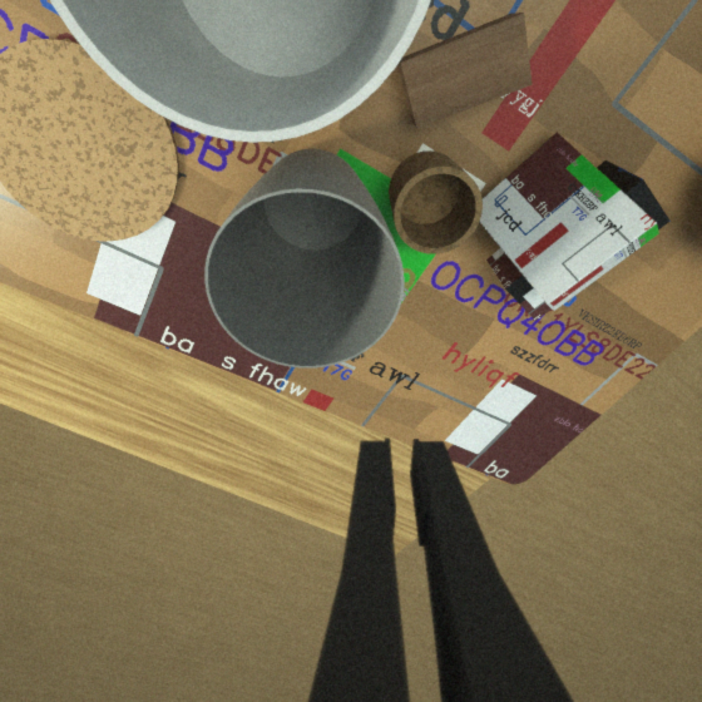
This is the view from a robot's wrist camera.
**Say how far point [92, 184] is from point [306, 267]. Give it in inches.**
5.0

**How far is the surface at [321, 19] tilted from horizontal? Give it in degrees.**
0

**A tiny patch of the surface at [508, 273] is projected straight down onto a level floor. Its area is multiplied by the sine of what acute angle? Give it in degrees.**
0

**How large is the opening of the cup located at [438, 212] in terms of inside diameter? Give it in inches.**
1.5

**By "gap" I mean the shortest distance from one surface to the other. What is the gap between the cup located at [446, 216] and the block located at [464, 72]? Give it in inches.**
0.6

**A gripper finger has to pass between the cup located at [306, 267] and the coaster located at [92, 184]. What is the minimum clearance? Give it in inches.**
1.8

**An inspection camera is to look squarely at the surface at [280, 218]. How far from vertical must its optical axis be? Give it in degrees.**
0

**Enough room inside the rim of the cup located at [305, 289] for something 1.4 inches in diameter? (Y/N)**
Y

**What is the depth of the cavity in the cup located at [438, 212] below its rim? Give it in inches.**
1.3

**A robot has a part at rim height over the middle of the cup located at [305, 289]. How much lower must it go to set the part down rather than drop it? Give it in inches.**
4.2

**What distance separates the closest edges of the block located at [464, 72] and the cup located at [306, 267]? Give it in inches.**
1.5

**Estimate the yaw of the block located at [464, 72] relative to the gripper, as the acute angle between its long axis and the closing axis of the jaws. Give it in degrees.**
20

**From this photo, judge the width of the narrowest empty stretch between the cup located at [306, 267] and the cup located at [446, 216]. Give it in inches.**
0.4

